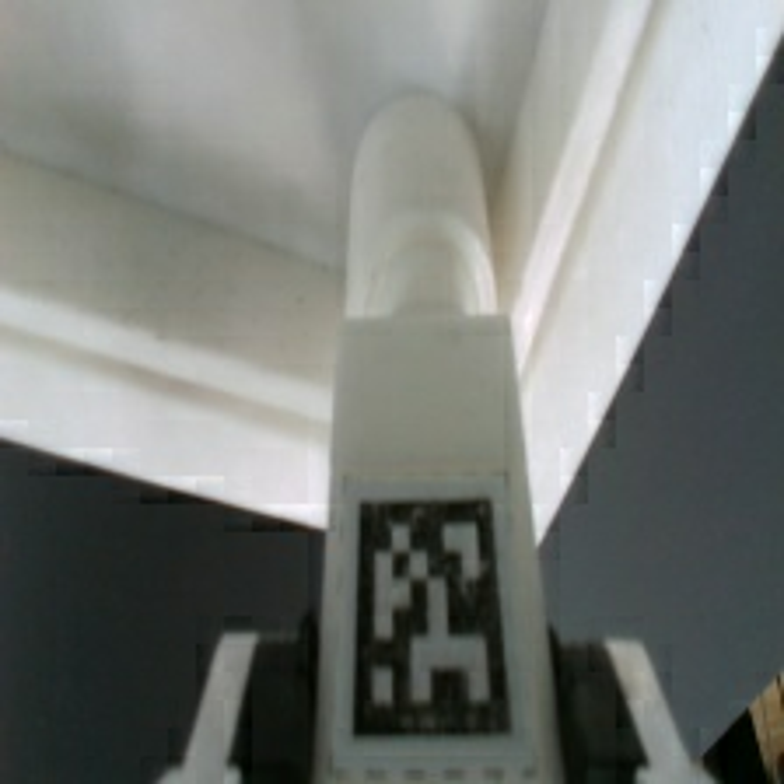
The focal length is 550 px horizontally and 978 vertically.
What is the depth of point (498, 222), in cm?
13.5
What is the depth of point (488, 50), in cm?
12.3
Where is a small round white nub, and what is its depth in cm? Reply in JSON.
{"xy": [418, 236], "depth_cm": 10.4}
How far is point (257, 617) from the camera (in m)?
0.223
